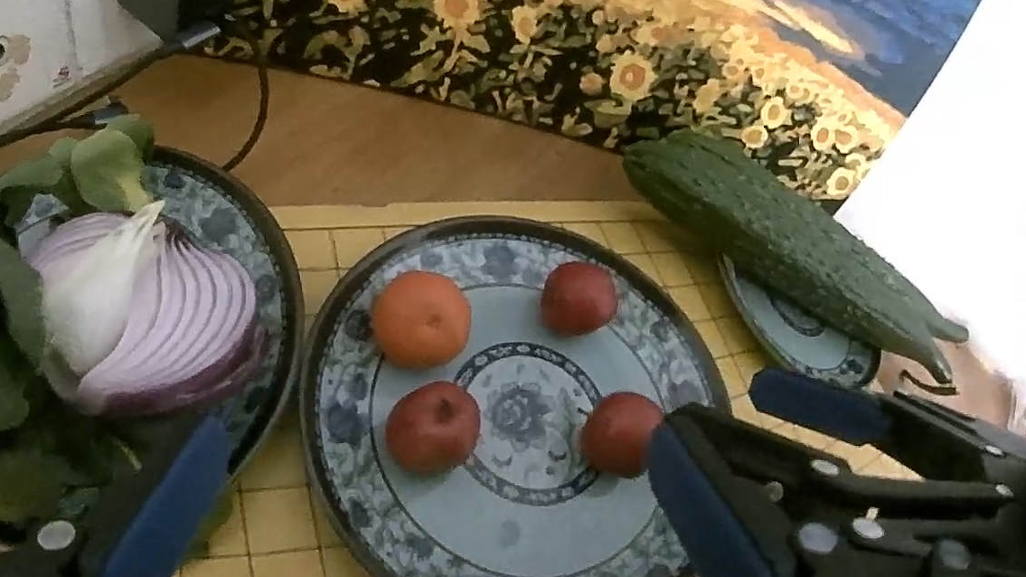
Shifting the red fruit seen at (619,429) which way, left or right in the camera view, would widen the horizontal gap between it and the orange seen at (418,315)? right
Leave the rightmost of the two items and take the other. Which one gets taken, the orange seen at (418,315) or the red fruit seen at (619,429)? the orange
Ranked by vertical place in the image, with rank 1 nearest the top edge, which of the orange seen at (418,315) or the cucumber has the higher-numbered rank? the orange
